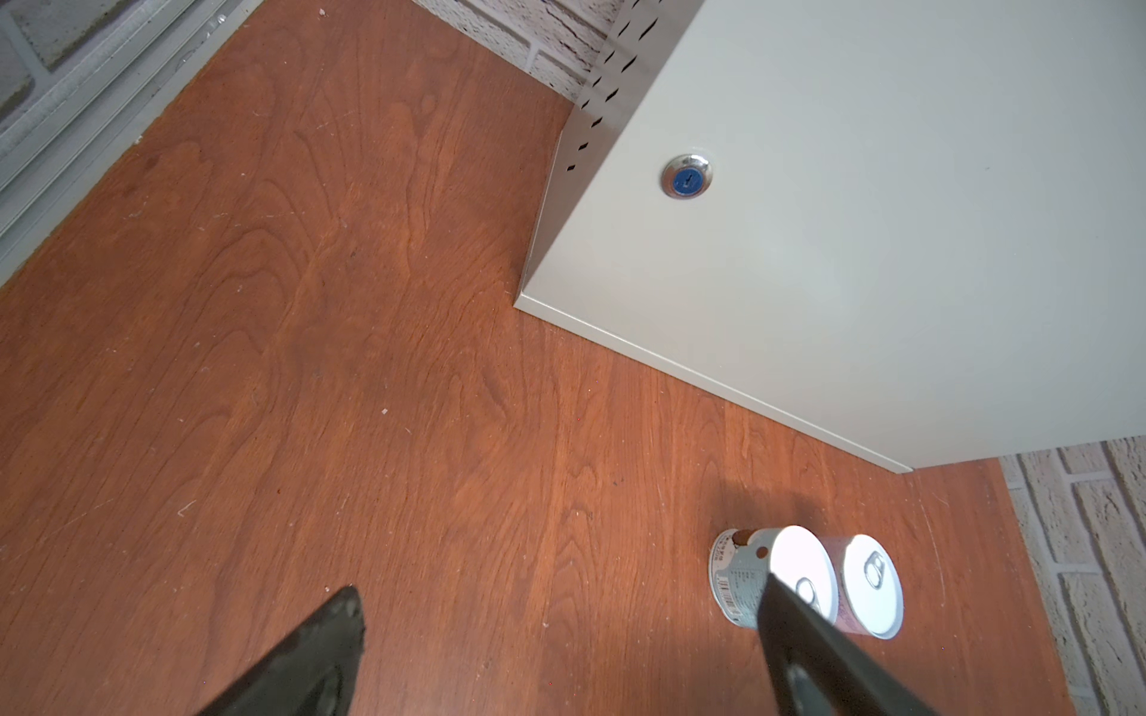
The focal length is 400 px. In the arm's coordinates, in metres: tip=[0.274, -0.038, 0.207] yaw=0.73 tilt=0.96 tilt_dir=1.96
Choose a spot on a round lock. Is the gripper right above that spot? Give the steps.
Round lock: pixel (686, 177)
Spot straight below the gripper: (427, 582)
Offset right in the picture ≈ 0.086 m
Offset up in the picture ≈ 0.187 m
Picture right, in the arm's axes = (cos(yaw), sin(yaw)) = (cos(0.73), sin(0.73)) = (0.745, 0.667)
Picture up, in the arm's axes = (-sin(yaw), cos(yaw)) = (-0.667, 0.745)
Move = offset right × picture right + offset up × picture up = 0.086 × (0.745, 0.667) + 0.187 × (-0.667, 0.745) = (-0.061, 0.197) m
New position = tip + move = (0.274, -0.038) + (-0.061, 0.197) = (0.213, 0.159) m
Length of the move = √((-0.061)² + 0.197²) = 0.206 m
Lined up (within 0.02 m)? 0.206 ≥ 0.02, so no
